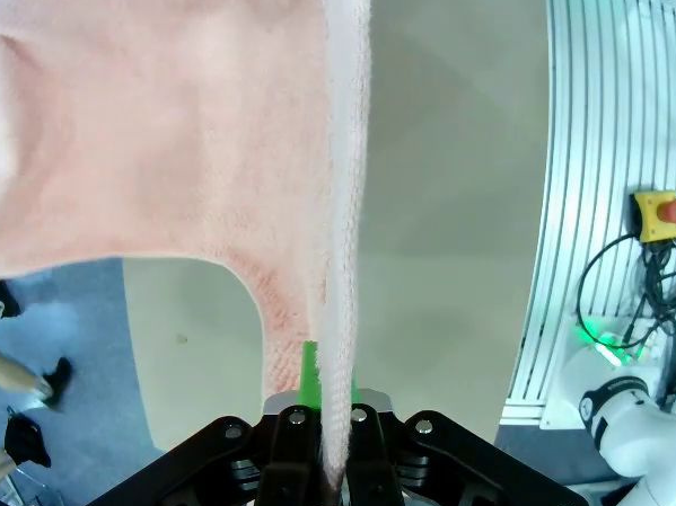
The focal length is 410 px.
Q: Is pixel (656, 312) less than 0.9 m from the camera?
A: Yes.
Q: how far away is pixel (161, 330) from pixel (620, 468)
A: 722 mm.
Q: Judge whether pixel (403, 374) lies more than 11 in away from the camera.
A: Yes.
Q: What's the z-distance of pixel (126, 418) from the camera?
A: 1825 mm.
